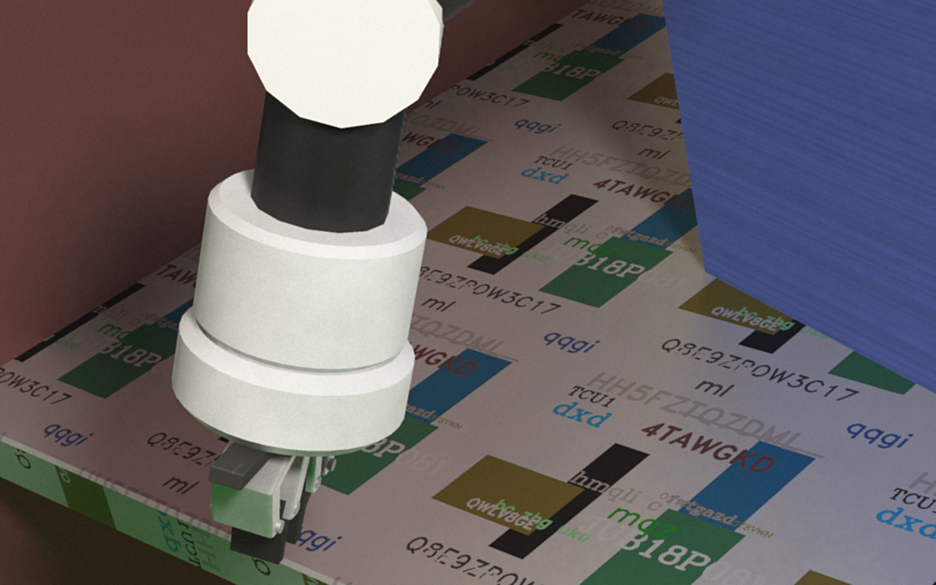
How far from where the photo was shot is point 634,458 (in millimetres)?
994

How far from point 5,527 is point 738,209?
43.2 cm

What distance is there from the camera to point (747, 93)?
3.361ft

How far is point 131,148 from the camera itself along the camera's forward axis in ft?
3.977

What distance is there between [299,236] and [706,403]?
365 millimetres

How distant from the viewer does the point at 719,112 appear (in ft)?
3.451

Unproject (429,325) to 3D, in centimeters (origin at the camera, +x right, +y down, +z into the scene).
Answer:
(-1.9, 1.6, 113.2)

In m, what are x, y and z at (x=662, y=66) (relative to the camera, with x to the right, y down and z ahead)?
(0.117, -0.136, 1.351)

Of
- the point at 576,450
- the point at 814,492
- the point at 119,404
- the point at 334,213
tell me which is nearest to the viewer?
the point at 334,213

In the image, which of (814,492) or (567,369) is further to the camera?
(567,369)

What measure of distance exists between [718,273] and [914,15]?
248mm

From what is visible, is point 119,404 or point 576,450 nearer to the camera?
point 576,450

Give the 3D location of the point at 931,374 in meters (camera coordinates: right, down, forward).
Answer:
(0.204, 0.036, 0.990)

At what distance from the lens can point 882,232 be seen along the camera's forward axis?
0.977 meters

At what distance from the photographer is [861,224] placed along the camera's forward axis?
0.989m

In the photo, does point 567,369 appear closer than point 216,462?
No

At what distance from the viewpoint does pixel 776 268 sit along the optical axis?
3.496ft

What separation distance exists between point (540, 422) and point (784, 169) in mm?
161

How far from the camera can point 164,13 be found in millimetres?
1209

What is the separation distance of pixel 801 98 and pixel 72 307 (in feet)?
1.410

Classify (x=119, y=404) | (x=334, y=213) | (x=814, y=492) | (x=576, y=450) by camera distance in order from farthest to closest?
(x=119, y=404) > (x=576, y=450) > (x=814, y=492) > (x=334, y=213)

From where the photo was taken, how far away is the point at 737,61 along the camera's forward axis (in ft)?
3.349

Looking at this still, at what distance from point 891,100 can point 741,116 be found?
0.116 metres
